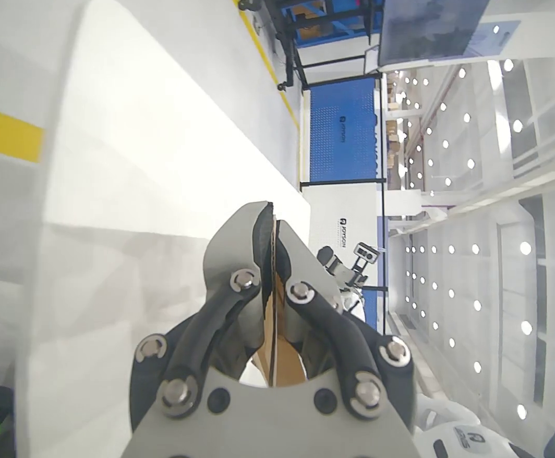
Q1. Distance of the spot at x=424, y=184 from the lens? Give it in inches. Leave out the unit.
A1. 228.7

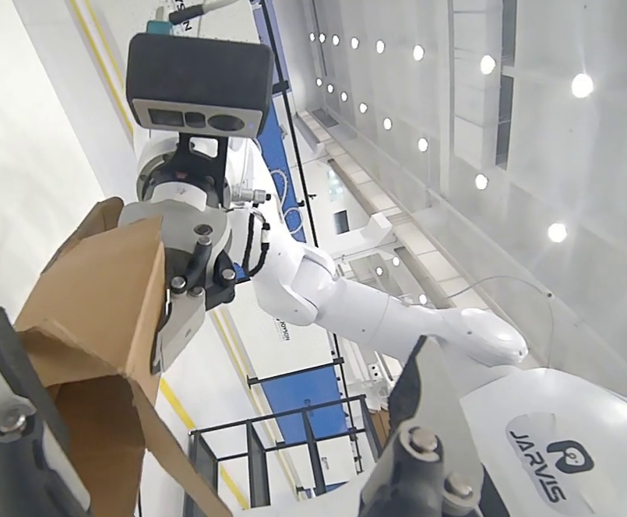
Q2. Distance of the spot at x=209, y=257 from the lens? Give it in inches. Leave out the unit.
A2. 8.6

